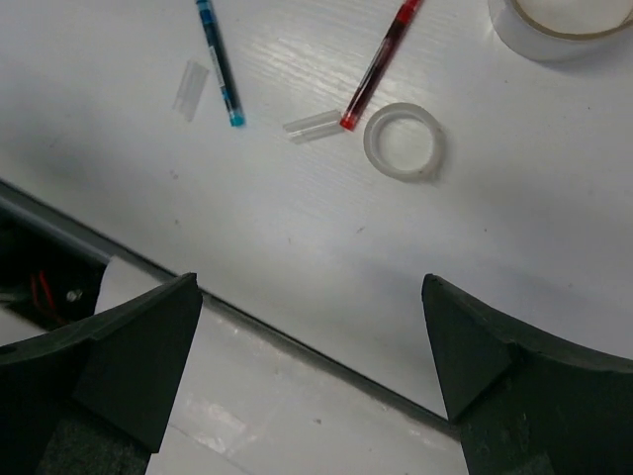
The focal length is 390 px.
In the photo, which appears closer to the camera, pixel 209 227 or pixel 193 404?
pixel 209 227

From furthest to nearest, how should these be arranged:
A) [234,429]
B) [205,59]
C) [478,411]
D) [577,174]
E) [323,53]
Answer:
1. [234,429]
2. [205,59]
3. [323,53]
4. [577,174]
5. [478,411]

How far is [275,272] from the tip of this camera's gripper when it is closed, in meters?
0.17

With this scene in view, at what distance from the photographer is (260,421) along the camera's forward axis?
0.34 metres

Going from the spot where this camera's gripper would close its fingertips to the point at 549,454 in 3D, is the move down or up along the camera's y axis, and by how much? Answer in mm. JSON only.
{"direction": "down", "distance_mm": 20}

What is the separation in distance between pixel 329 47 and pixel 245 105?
0.08 meters

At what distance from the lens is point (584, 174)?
241 mm

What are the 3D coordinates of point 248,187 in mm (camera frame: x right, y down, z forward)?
(-60, -37, 307)

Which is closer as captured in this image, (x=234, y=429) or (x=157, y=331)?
(x=157, y=331)

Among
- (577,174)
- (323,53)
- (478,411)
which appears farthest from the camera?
(323,53)

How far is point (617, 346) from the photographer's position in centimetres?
25.5

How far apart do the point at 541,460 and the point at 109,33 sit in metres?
0.39

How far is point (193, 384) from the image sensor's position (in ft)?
1.17

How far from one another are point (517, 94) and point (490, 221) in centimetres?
8.2

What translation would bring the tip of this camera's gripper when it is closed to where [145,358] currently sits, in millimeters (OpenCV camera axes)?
(-43, 15, -44)

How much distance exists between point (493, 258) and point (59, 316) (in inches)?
16.00

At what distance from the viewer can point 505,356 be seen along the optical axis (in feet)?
0.26

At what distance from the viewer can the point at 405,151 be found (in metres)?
0.27

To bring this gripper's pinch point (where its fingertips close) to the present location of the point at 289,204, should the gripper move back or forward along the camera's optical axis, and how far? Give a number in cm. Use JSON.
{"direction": "forward", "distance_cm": 15.2}

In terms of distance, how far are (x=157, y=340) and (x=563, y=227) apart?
0.815ft

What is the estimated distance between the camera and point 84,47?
0.32m

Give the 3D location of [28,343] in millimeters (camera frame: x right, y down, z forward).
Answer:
(-64, 23, 82)

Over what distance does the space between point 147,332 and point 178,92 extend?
0.26 m

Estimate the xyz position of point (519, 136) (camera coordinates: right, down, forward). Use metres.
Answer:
(0.125, -0.063, 0.247)

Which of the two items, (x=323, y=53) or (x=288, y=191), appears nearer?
(x=323, y=53)

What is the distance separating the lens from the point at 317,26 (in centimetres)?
26.8

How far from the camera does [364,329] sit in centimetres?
30.4
